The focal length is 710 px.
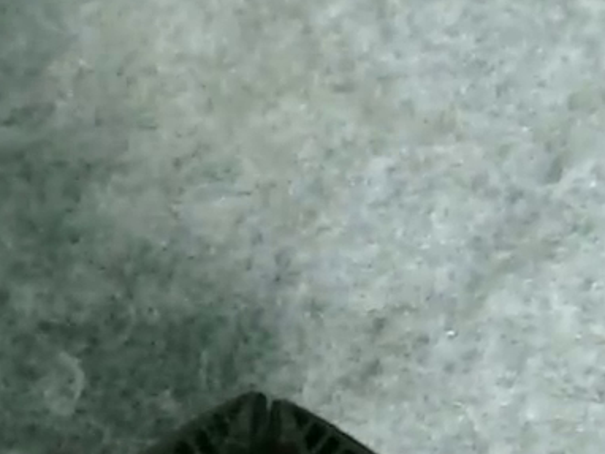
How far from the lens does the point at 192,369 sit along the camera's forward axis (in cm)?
13.3

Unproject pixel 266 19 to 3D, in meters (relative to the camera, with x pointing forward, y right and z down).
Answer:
(0.148, -0.007, -0.042)

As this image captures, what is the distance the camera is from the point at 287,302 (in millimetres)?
136

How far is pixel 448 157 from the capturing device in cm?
14.2

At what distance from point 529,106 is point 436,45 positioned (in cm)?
2.3

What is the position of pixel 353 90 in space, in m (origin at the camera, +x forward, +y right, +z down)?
(0.145, 0.010, -0.027)

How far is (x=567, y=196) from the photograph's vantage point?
14.1 centimetres

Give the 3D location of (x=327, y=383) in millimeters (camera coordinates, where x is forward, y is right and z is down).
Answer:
(133, 5, 30)

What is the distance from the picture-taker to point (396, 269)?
0.137 metres

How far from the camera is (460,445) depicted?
5.13 inches

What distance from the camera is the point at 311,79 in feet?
0.477

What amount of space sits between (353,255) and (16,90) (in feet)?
0.242

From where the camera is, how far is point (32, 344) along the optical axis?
0.134m

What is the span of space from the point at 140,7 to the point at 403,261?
7.4cm

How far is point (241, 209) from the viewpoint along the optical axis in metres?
0.140

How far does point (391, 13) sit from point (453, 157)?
0.032 meters

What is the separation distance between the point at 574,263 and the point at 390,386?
43mm

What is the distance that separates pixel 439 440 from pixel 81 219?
80mm
